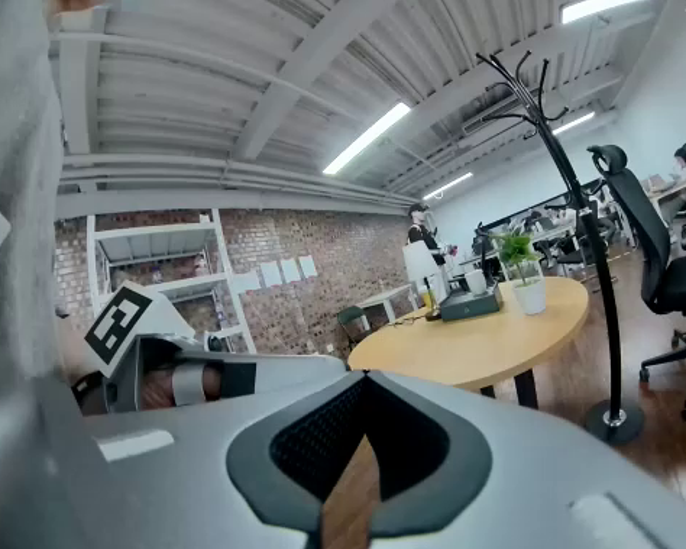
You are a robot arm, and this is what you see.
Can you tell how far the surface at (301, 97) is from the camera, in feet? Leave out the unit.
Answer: 6.3
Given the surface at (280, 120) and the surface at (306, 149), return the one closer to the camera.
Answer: surface at (280, 120)
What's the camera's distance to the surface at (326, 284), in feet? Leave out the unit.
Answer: 10.5
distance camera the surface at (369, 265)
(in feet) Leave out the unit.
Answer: 13.2
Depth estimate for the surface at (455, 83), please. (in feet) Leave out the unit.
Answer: 6.4
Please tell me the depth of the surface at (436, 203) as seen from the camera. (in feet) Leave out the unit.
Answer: 17.4
